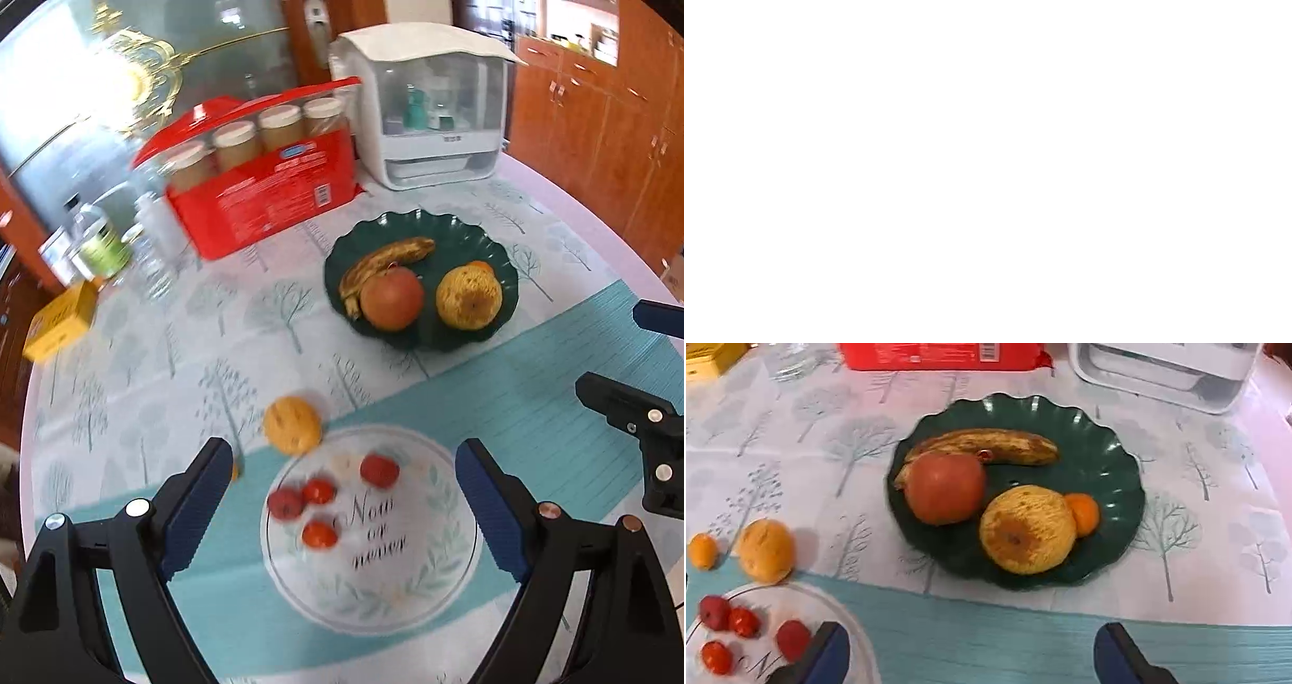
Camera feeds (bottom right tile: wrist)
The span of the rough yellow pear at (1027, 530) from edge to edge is 7.0 cm.
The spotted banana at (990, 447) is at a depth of 36.3 cm.
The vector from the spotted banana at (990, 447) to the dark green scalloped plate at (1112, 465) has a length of 12.1 cm.
